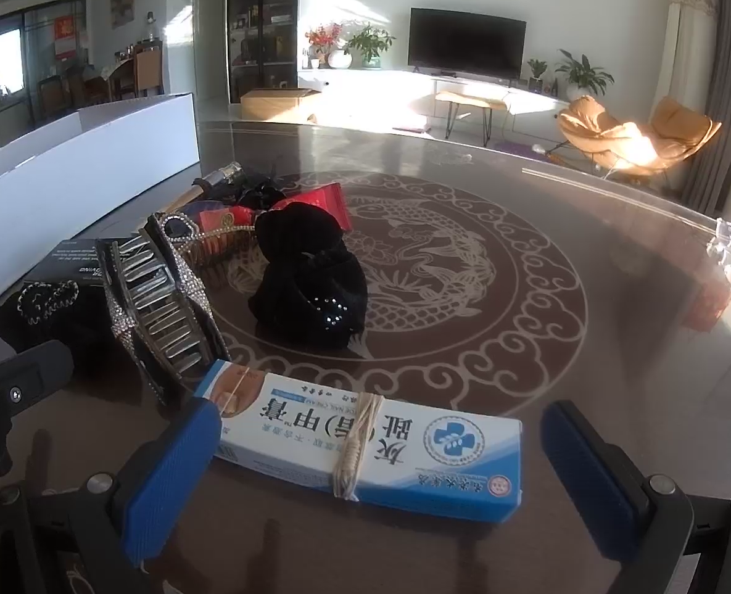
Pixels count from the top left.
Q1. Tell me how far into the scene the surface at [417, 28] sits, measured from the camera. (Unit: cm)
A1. 238.2 cm

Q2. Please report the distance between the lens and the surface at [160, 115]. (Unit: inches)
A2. 13.8 in

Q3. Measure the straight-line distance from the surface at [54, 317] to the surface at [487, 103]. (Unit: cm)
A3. 267.0 cm

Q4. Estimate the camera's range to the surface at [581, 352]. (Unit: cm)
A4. 21.0 cm

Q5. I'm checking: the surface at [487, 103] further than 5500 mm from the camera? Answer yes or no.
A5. no

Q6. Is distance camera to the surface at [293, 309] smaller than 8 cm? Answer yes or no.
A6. no

